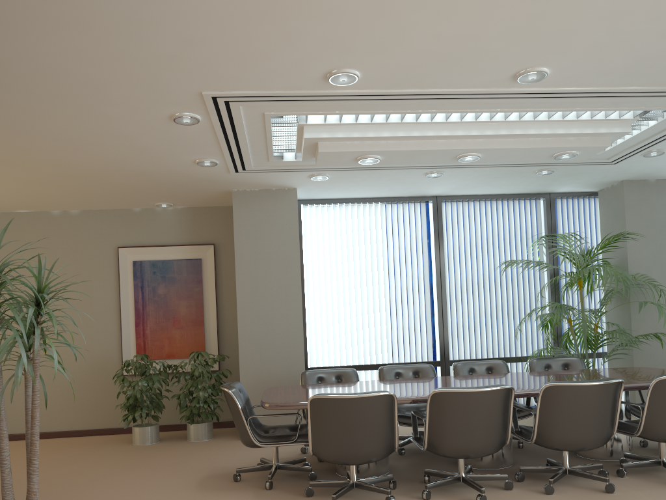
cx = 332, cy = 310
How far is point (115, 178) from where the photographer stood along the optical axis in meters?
6.23

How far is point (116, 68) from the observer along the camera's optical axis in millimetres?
3658

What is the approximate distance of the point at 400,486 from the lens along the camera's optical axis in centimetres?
471

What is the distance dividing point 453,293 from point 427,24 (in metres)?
5.04

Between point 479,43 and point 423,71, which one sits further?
point 423,71

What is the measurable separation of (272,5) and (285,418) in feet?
16.2

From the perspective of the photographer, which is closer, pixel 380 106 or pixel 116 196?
pixel 380 106

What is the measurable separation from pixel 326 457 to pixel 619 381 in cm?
222

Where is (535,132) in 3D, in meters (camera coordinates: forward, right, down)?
(5.04, 1.78, -1.57)

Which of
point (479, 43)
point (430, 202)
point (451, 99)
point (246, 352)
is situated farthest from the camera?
point (430, 202)

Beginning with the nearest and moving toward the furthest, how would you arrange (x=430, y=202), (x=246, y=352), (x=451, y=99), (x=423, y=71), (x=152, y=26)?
1. (x=152, y=26)
2. (x=423, y=71)
3. (x=451, y=99)
4. (x=246, y=352)
5. (x=430, y=202)

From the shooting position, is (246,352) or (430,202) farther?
(430,202)

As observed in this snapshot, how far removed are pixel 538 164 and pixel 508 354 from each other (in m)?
2.77

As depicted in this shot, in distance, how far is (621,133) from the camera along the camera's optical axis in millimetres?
5139

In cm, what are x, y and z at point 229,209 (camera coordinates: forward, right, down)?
(792, -142, -139)

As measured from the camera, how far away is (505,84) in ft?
13.8

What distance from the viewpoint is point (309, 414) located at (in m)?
4.20

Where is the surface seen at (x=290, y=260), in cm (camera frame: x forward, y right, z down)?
(704, -52, -63)

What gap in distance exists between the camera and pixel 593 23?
11.0 ft

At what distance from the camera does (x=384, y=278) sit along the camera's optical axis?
311 inches

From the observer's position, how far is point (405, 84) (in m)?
4.11

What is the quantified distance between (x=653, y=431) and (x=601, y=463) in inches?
19.5

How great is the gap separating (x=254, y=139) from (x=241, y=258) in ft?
6.81
